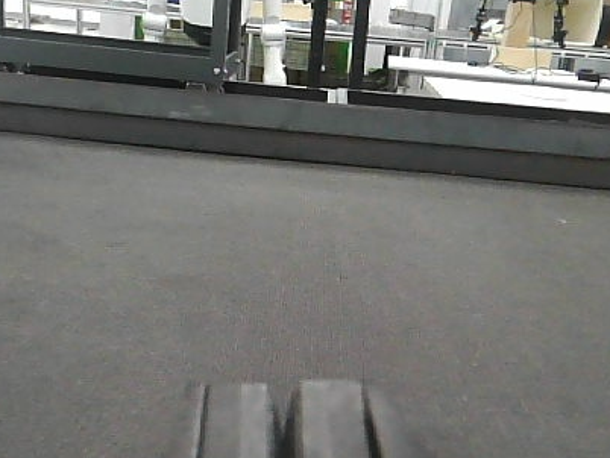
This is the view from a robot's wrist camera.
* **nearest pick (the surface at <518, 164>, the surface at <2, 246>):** The surface at <2, 246>.
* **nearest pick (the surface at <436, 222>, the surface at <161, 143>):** The surface at <436, 222>.
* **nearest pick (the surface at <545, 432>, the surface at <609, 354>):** The surface at <545, 432>.
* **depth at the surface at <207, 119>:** 101cm.
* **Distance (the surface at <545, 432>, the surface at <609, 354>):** 13cm.
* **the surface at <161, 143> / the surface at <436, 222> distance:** 42cm.
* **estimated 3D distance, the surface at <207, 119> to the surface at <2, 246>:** 43cm.
